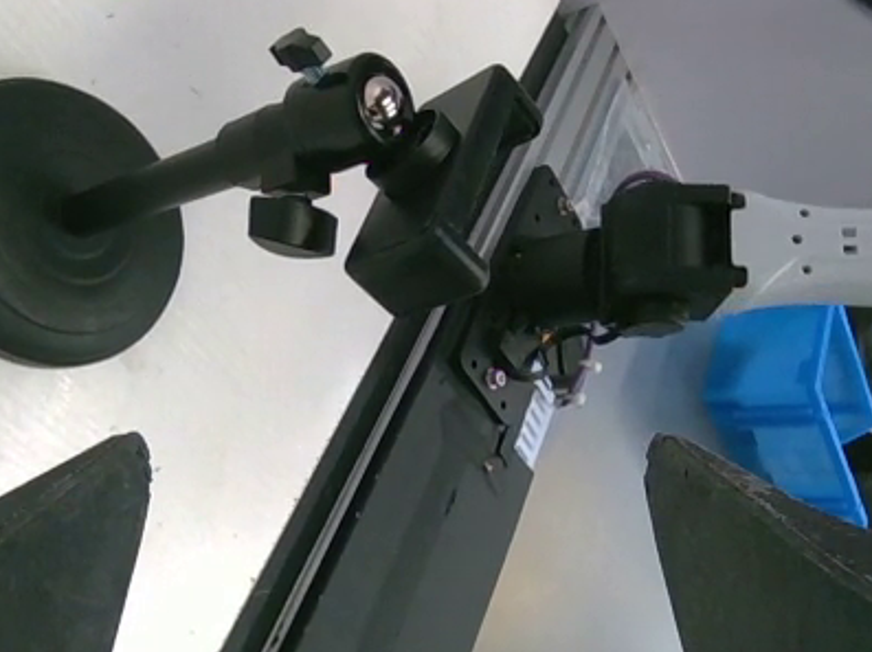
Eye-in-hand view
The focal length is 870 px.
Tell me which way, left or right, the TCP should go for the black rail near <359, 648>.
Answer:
Going by the photo, left.
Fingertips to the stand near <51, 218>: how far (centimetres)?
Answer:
The stand near <51, 218> is 22.4 cm away.
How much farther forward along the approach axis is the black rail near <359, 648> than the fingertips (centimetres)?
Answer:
8.2 cm in the pointing direction.
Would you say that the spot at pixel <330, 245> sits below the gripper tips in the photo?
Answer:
No.
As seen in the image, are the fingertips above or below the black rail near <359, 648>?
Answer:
The fingertips appear above the black rail near <359, 648> in the image.
